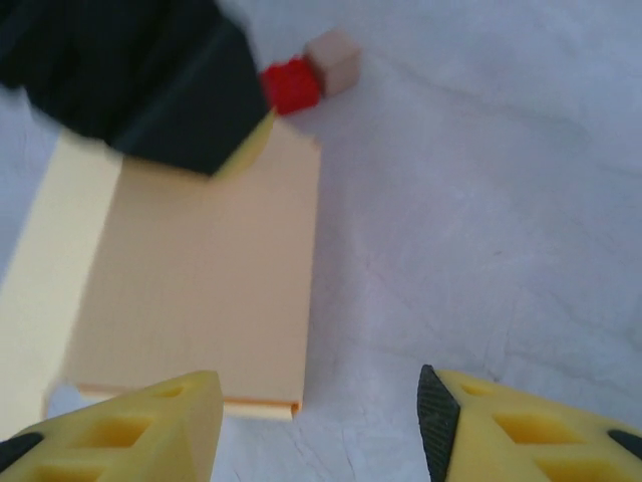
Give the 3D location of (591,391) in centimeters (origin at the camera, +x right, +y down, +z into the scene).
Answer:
(14.9, 8.1, 21.2)

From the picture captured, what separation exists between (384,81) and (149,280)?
23.7 cm

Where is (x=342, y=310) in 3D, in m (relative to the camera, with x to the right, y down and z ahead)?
(0.016, 0.041, 0.237)

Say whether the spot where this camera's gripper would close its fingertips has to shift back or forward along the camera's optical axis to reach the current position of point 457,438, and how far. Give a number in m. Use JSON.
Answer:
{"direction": "back", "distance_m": 0.023}

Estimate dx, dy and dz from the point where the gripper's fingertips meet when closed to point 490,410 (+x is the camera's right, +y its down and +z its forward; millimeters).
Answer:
(29, -6, -24)

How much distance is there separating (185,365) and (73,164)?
0.088 metres

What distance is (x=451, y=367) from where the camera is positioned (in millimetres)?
221

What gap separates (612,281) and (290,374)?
198mm

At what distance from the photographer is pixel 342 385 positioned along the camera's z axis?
0.726 ft

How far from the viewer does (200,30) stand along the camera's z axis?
0.121 meters

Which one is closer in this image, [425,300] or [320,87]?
[425,300]

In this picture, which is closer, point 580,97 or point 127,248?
point 127,248

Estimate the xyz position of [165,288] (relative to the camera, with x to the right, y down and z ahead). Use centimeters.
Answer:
(-5.6, 1.7, 14.6)

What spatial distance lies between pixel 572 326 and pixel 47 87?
0.266m

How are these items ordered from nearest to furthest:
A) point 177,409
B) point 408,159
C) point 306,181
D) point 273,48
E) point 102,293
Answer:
point 177,409 → point 102,293 → point 306,181 → point 408,159 → point 273,48

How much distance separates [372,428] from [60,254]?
0.171 metres

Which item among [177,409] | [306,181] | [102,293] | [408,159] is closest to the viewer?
[177,409]

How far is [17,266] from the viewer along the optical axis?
145 mm

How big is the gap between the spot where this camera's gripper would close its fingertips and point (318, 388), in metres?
0.137

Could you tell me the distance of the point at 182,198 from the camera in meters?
0.158

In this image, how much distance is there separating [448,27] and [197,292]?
0.296 metres

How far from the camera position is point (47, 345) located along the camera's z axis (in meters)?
0.127

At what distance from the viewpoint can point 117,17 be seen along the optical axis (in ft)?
0.334

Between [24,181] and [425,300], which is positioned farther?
[24,181]

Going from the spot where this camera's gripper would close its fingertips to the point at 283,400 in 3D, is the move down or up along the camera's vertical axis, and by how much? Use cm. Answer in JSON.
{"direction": "down", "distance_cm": 3.8}

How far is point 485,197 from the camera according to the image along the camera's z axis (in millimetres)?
259

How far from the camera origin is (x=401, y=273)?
0.243 meters
